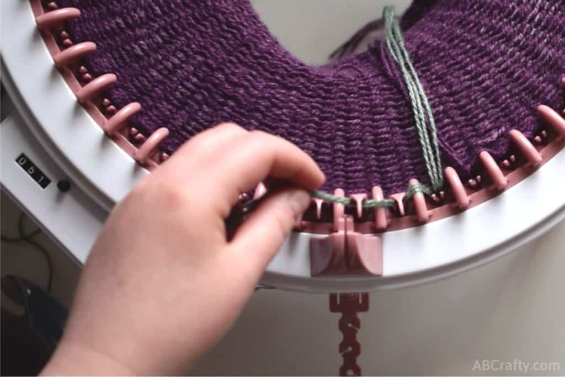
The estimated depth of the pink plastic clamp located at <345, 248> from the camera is 52.6 centimetres.
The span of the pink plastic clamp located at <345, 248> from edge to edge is 4.4 centimetres.
